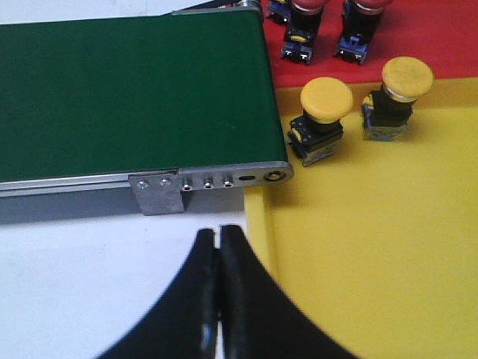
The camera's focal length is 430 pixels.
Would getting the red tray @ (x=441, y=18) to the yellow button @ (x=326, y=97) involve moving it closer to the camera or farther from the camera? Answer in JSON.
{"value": "closer"}
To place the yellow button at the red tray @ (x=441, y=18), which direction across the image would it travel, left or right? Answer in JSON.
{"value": "right"}
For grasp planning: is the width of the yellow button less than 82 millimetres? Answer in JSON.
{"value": true}
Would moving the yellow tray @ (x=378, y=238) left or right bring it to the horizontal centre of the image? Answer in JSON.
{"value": "left"}
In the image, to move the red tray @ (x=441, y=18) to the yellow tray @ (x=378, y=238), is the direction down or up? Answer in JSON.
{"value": "down"}
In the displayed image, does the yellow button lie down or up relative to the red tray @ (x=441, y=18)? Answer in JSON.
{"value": "down"}
